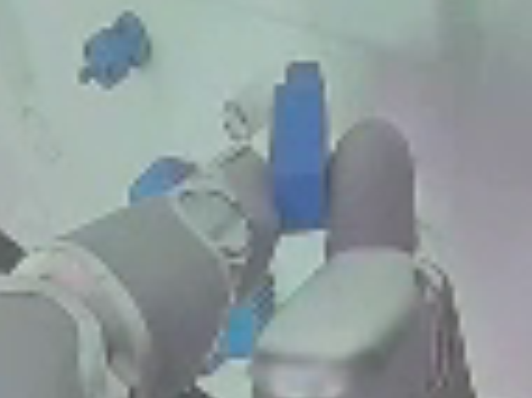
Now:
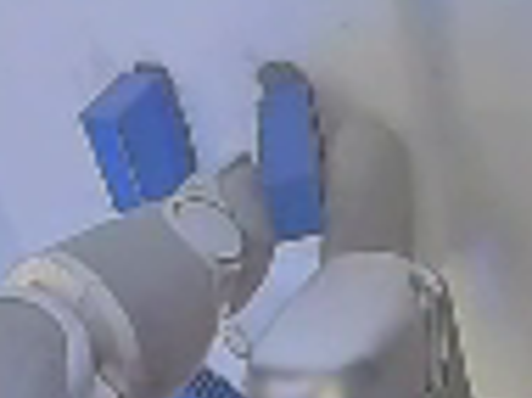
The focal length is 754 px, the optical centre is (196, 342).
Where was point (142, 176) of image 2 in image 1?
out of view
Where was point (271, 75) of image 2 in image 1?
out of view
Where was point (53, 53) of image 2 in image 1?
out of view
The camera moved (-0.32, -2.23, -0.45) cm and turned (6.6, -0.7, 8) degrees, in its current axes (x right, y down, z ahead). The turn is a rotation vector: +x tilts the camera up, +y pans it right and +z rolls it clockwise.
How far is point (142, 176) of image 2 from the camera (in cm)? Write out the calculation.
Match in image 1: out of view, so can't triangulate
Depth by eye ≈ 15.5 cm
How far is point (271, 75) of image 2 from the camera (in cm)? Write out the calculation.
Match in image 1: out of view, so can't triangulate
Depth by eye ≈ 13.4 cm
